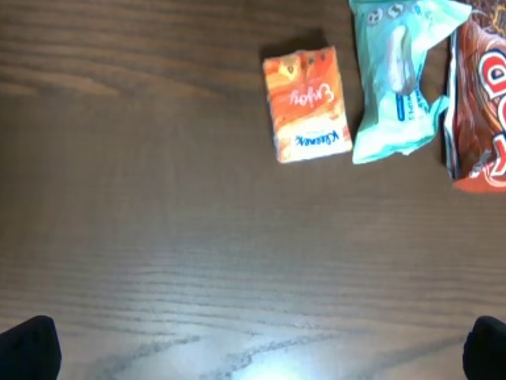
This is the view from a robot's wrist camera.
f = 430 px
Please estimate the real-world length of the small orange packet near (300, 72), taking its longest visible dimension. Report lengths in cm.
About 7.5 cm.
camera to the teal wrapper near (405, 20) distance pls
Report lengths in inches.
About 11.2 in.
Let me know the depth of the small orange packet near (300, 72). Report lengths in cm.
About 29.5 cm.
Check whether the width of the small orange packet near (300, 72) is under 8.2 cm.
Yes.
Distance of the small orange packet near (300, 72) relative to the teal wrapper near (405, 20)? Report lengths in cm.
About 7.7 cm.
